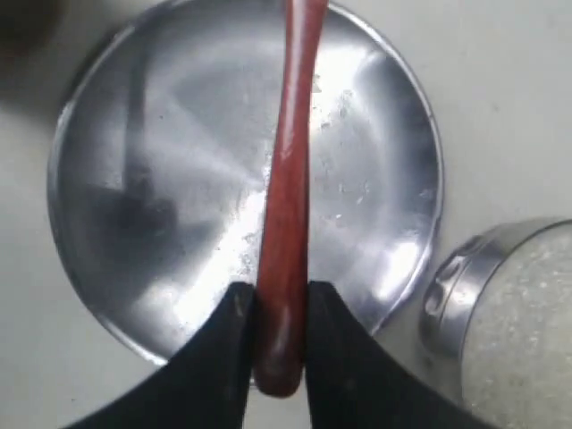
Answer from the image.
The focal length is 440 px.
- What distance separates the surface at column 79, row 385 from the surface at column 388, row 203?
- 186 millimetres
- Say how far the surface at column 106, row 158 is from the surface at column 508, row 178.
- 244 millimetres
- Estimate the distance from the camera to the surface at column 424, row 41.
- 263 millimetres
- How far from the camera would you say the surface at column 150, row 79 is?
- 208 millimetres
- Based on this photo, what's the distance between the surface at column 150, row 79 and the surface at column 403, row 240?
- 162 millimetres
